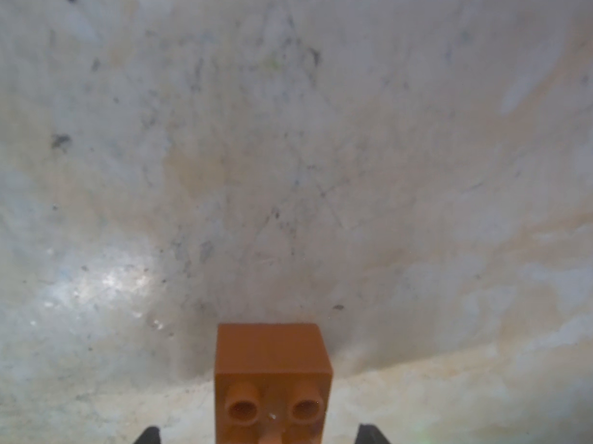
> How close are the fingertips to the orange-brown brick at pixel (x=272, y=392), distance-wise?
0.017 m
